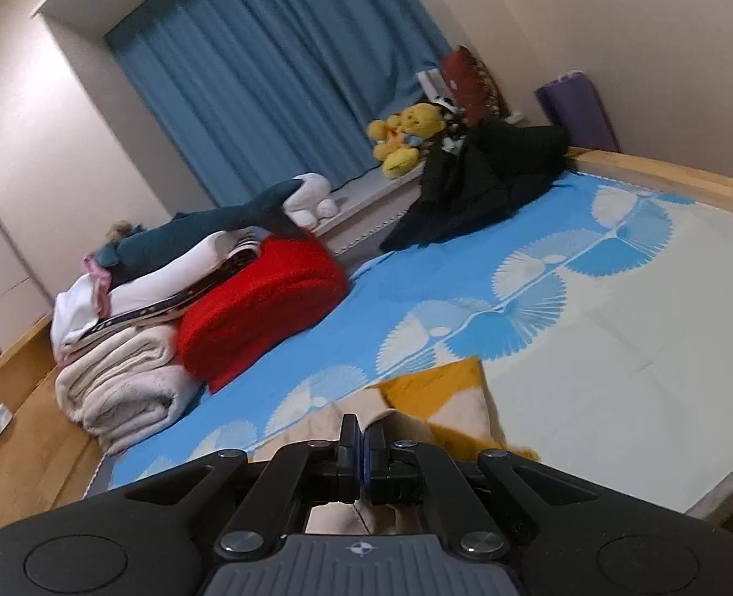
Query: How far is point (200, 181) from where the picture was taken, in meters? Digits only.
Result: 2.137
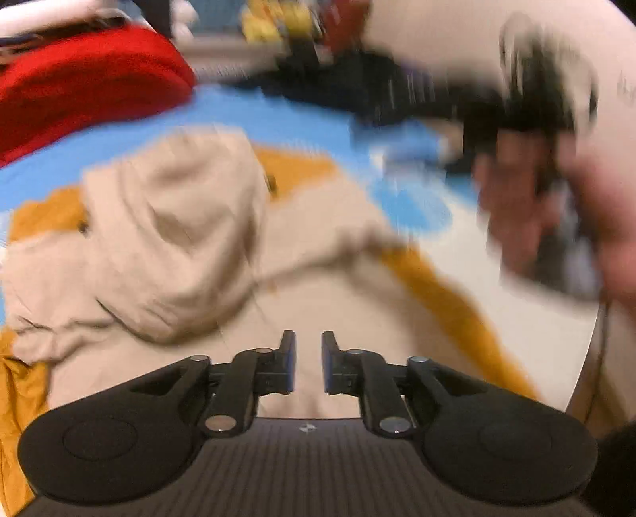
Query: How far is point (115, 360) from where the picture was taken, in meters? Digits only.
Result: 0.220
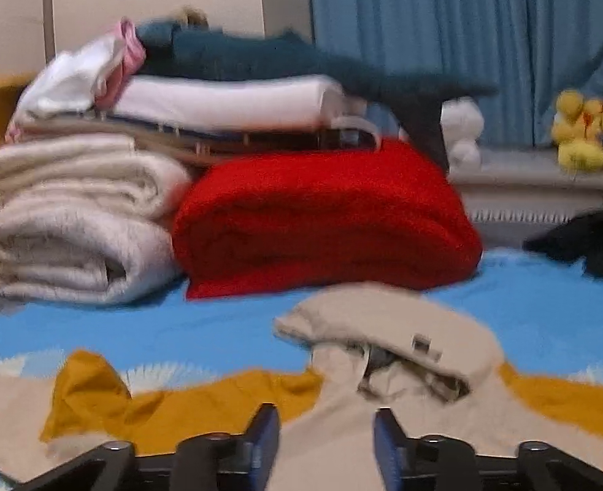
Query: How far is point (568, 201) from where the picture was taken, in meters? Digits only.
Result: 1.149
